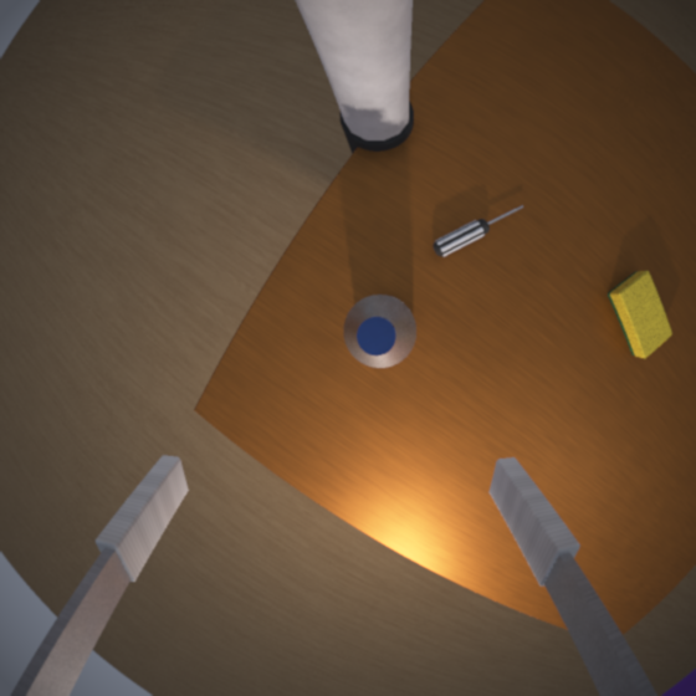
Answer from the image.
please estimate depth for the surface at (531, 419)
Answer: 391 millimeters
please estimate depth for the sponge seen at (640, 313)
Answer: 322 millimeters
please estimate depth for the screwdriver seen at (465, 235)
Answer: 358 millimeters
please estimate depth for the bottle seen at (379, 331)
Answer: 266 millimeters
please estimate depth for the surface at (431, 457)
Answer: 417 millimeters
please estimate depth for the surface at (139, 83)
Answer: 1104 millimeters
